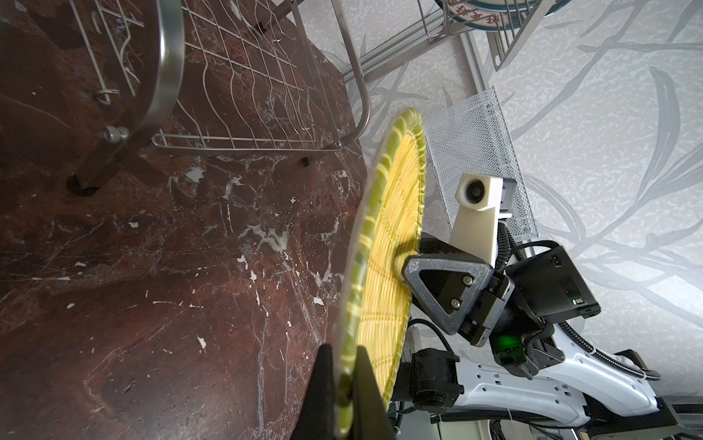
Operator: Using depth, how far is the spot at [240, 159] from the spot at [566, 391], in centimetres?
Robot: 60.0cm.
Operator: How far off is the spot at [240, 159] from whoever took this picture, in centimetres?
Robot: 32.6cm.
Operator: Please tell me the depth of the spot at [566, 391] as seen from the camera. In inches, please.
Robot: 15.6in.
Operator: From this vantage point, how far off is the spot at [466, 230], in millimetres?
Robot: 242mm.
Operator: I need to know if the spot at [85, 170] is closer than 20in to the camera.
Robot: Yes.
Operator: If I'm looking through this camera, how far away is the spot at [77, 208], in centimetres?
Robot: 17.8cm.
